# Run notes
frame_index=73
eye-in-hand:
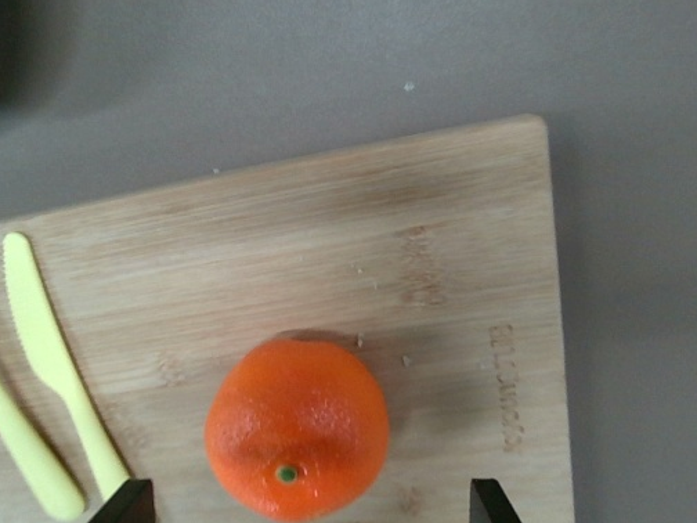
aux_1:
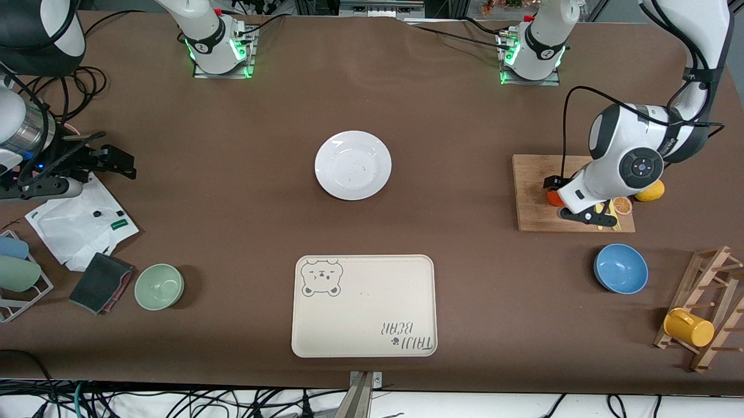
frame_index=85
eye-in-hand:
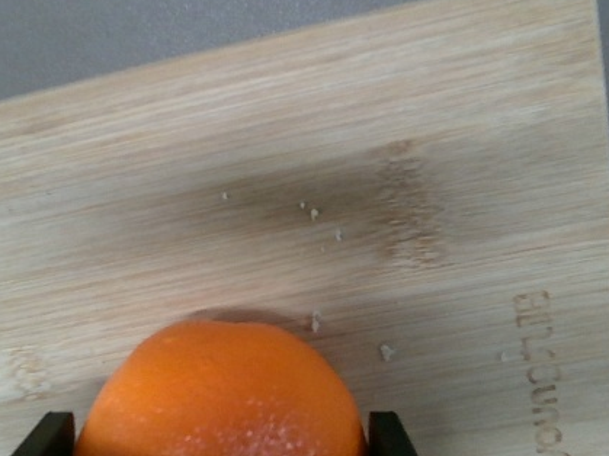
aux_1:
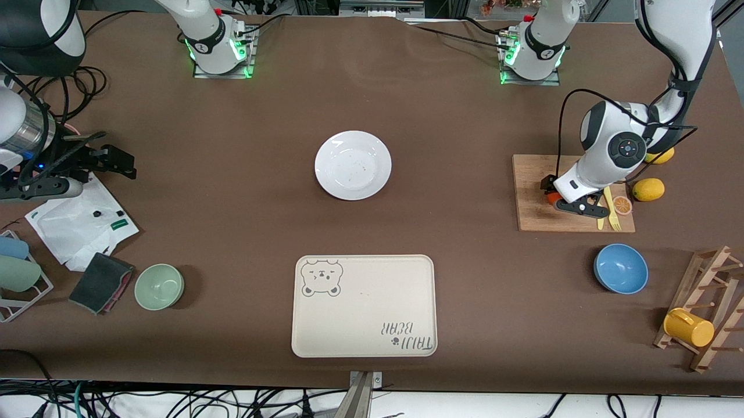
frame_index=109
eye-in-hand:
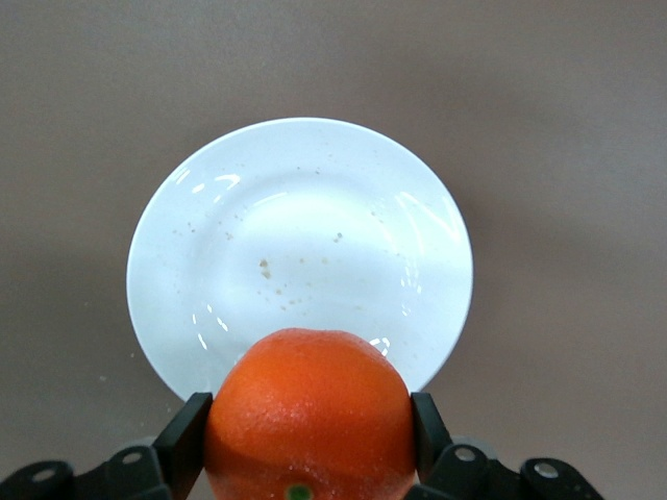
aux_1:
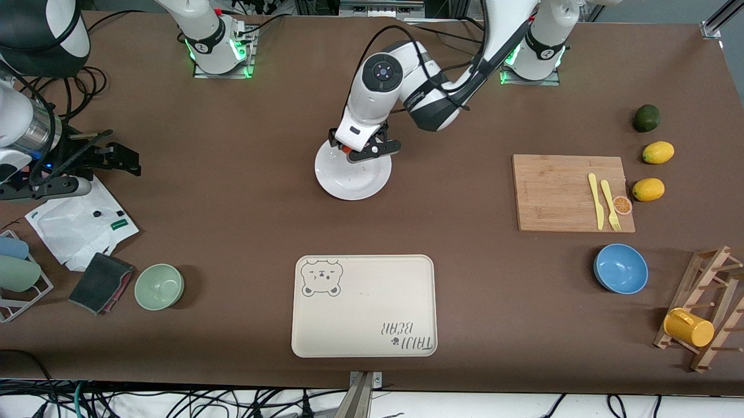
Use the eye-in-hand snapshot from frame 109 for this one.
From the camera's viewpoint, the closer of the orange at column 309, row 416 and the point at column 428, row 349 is the orange at column 309, row 416.
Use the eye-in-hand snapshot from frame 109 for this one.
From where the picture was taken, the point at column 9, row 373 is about 288 mm away.
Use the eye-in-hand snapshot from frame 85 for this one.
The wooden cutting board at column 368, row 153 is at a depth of 155 mm.
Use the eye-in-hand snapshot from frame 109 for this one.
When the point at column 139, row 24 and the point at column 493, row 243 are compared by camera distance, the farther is the point at column 493, row 243.
